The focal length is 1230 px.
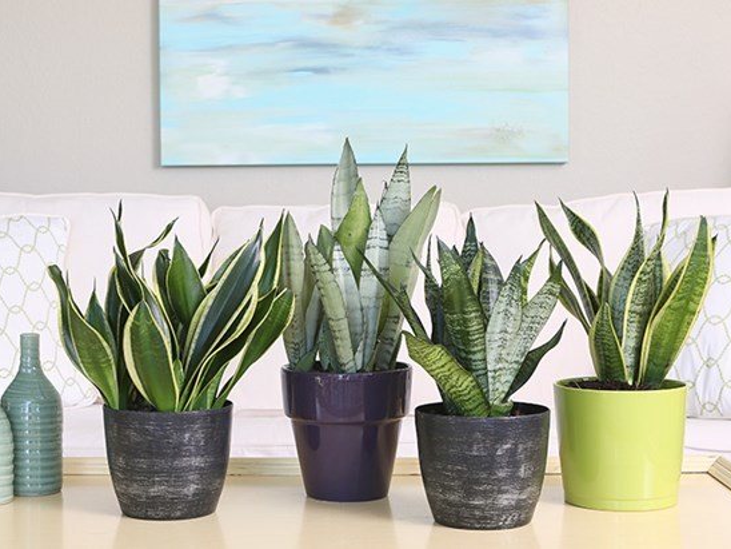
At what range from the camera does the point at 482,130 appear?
3351 millimetres

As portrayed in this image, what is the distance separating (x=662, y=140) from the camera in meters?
3.39

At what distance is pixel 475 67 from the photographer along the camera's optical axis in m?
3.34

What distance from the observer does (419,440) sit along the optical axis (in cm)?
127

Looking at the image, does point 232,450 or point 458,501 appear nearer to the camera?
point 458,501

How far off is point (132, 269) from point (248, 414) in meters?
1.32

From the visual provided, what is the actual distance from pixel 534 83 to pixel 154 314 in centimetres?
224

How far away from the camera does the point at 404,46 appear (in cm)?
334

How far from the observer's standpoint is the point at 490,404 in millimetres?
1247

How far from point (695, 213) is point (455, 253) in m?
1.77

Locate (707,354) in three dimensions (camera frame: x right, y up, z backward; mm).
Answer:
(708, -166, -2572)

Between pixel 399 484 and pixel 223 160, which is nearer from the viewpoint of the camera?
pixel 399 484

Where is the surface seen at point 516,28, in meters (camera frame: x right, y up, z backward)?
(0.41, 0.66, -3.33)

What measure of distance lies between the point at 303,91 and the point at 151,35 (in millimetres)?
448

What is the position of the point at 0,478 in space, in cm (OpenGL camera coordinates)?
(-41, -23, -137)

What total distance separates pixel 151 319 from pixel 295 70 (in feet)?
7.24

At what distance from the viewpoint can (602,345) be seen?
1.32 m

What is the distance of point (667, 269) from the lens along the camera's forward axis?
133 centimetres

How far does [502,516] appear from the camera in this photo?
124 cm

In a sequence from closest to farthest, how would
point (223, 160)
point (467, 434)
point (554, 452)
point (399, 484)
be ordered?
point (467, 434) < point (399, 484) < point (554, 452) < point (223, 160)

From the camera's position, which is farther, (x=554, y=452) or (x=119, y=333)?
(x=554, y=452)

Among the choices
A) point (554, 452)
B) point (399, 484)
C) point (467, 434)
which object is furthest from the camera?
point (554, 452)

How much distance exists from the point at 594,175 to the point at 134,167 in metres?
1.26
